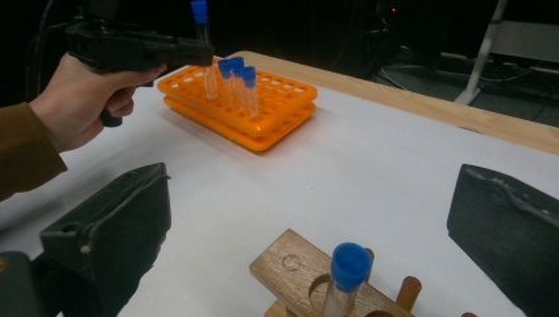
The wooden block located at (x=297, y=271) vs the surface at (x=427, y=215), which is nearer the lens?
wooden block located at (x=297, y=271)
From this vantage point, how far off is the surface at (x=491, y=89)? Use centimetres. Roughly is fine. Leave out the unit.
160
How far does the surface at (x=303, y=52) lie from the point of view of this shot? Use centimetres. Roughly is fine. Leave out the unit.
171
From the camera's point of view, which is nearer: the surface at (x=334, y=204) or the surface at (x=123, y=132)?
surface at (x=334, y=204)
